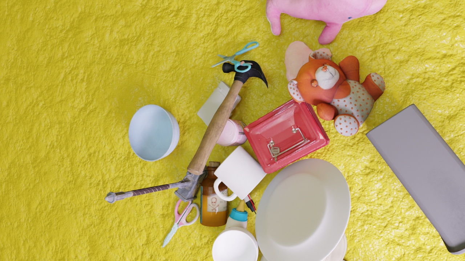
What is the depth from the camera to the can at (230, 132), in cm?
81.4
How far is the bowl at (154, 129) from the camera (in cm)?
90.9
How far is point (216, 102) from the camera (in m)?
0.843
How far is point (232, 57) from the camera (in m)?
0.820
